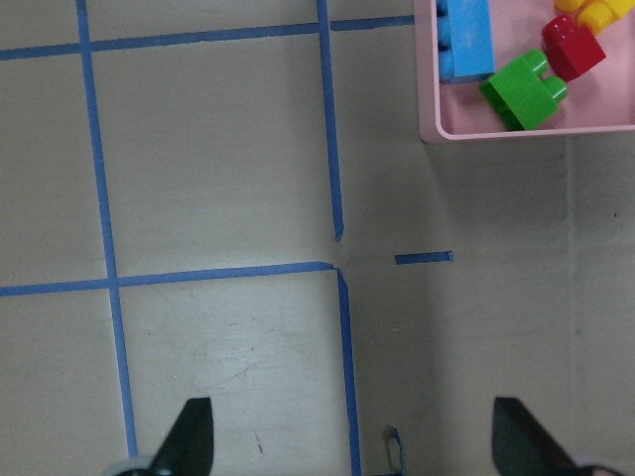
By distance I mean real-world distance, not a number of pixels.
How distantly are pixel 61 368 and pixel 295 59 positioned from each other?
0.407 metres

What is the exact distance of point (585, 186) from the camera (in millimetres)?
472

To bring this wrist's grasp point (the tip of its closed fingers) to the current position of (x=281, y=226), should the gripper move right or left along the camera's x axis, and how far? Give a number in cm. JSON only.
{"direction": "left", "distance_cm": 5.3}

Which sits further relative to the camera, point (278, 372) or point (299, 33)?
point (278, 372)

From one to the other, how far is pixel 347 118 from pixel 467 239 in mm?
175

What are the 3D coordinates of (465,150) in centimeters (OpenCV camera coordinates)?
(14.8, -9.1, 46.9)

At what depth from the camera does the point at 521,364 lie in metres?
0.488

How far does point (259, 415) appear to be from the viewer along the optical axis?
494 millimetres

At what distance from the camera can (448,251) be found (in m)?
0.478

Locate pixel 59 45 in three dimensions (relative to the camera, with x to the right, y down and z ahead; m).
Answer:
(-0.262, -0.196, 0.460)

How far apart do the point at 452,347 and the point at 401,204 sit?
0.529 ft

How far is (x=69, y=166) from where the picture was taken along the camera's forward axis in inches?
18.52

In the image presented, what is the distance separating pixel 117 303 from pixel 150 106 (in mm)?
207

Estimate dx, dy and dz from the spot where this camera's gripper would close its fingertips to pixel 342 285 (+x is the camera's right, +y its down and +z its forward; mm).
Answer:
(11, -10, 321)

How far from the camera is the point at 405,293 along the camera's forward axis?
1.581 ft

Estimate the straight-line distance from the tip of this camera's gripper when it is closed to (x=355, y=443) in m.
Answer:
0.375

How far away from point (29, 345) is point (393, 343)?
0.386 meters

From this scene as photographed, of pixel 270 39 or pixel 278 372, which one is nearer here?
pixel 270 39

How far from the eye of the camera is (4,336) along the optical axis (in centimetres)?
48.7

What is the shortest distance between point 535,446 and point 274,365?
395 mm

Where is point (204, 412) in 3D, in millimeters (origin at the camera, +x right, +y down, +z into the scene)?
(-34, 51, 136)

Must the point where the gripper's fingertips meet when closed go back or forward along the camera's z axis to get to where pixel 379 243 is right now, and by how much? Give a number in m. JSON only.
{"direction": "forward", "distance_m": 0.317}

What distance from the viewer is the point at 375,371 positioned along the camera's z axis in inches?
19.27

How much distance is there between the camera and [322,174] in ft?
1.546
